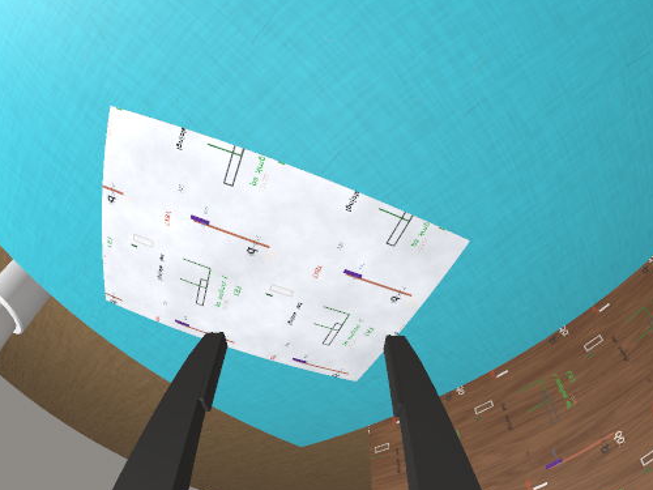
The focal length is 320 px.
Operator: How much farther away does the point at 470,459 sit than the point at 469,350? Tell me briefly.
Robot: Estimated 12.8 centimetres.
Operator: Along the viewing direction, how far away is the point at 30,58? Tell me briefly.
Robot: Close to 15.3 centimetres.
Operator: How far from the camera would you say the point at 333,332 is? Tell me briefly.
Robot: Approximately 30.4 centimetres.
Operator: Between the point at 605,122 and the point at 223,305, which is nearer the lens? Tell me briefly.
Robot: The point at 605,122, it seems.
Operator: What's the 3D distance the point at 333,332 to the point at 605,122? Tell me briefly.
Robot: Approximately 31.1 centimetres.
